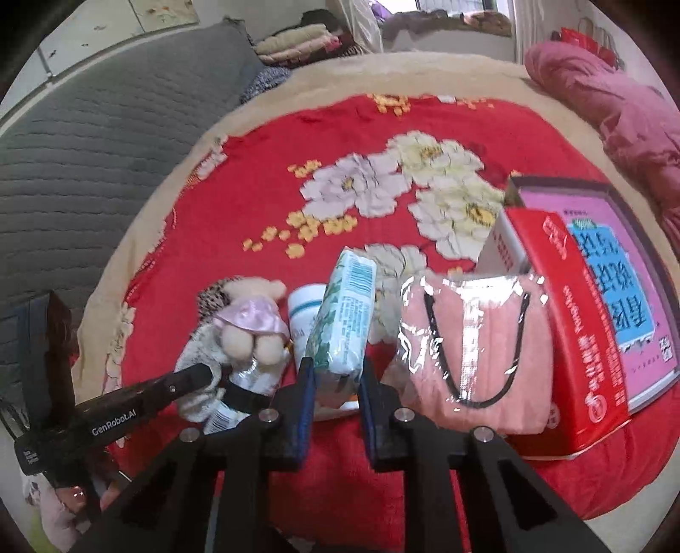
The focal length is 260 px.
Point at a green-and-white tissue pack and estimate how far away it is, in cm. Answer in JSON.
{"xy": [336, 344], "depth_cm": 10.9}
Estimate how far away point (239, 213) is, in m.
0.38
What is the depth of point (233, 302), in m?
0.21
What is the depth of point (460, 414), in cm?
11.6
